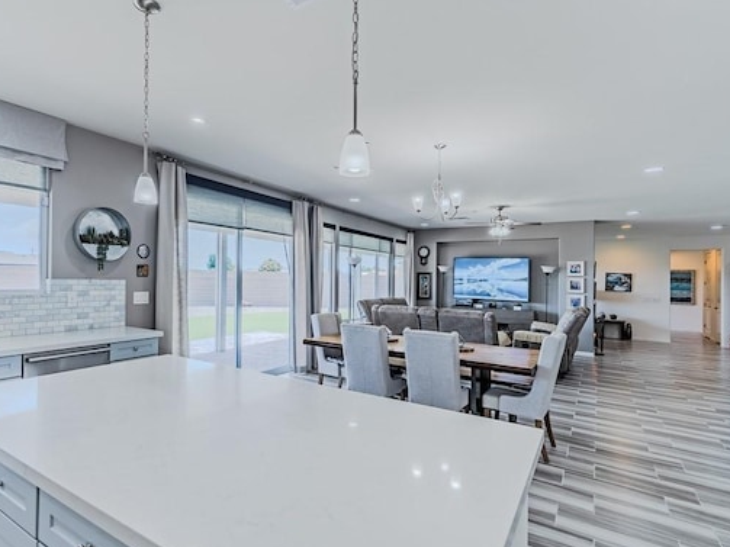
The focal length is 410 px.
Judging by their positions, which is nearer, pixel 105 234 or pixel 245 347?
pixel 105 234

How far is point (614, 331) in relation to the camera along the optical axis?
10.6 m

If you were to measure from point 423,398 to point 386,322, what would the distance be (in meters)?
2.66

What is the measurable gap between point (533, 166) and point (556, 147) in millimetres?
629

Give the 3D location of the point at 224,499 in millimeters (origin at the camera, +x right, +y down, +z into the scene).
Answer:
(-311, 499, 862)

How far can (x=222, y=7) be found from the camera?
6.13ft

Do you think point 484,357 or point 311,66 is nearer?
point 311,66

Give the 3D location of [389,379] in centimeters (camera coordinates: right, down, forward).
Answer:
(20, 93, 360)

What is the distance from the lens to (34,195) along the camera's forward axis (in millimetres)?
3060

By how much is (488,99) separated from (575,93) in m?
0.53

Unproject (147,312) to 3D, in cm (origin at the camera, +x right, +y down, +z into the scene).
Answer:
(-215, 39, 383)

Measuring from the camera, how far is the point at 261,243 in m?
5.57

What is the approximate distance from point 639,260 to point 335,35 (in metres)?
10.8

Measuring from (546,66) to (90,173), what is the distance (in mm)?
3535

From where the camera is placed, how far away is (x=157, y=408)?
56.6 inches

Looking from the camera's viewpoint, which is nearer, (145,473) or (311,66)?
(145,473)

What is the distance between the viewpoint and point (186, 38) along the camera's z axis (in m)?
2.08

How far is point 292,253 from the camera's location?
5923 millimetres

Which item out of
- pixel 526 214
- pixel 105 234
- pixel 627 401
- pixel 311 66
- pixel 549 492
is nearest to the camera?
pixel 311 66

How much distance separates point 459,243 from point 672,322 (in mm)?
6595

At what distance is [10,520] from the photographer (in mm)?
1057

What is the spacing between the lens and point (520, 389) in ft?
12.2

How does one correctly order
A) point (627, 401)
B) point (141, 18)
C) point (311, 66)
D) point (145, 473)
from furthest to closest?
point (627, 401) → point (311, 66) → point (141, 18) → point (145, 473)
